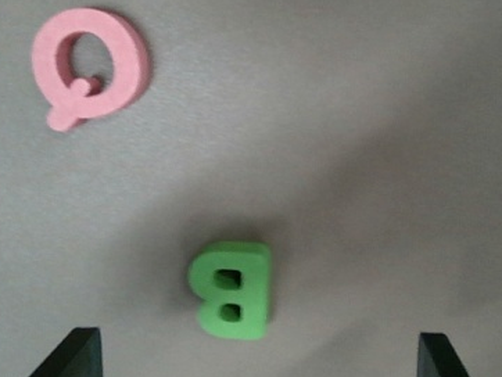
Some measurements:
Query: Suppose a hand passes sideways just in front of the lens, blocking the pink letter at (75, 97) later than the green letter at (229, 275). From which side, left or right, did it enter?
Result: right
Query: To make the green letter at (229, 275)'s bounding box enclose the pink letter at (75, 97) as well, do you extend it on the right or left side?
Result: left
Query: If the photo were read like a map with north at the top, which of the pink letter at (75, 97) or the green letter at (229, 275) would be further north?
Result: the pink letter
